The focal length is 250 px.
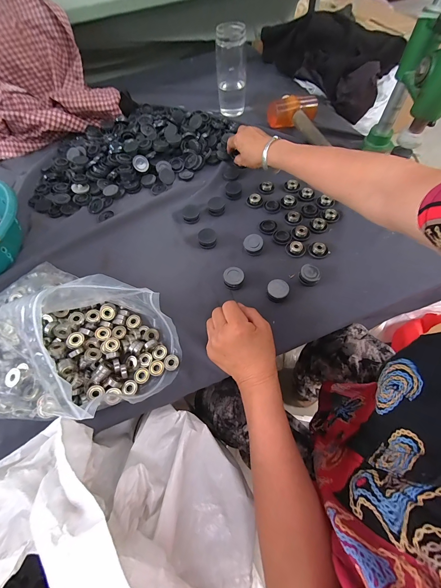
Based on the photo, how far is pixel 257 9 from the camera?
0.825 meters

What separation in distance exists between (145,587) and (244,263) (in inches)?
15.03

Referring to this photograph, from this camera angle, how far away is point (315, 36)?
623 mm

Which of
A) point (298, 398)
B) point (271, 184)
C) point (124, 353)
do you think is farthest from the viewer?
point (298, 398)

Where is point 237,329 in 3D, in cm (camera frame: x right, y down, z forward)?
(2.1, 4.4, 31.1)

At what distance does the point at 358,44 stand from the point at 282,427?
960 millimetres

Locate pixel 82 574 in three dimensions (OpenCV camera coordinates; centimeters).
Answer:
(-9.6, 19.5, 17.5)

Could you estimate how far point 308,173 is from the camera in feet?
1.331

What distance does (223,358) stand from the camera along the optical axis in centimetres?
33.1

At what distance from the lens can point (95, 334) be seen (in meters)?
0.366

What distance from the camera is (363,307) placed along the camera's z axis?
390 mm

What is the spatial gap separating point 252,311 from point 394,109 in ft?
1.602

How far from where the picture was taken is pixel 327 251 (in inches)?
17.03

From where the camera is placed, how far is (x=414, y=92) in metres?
0.403

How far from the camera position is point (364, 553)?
0.618ft

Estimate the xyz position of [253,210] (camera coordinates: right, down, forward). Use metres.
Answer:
(0.066, -0.165, 0.498)

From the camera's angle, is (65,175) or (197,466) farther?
(65,175)

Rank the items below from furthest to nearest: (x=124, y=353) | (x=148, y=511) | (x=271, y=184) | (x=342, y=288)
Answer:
(x=271, y=184) > (x=342, y=288) > (x=124, y=353) > (x=148, y=511)

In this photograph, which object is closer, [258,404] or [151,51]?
[258,404]

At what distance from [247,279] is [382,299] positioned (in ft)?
0.698

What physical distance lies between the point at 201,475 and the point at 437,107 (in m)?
0.620

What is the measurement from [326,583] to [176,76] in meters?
1.221

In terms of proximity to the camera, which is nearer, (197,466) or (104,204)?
(197,466)
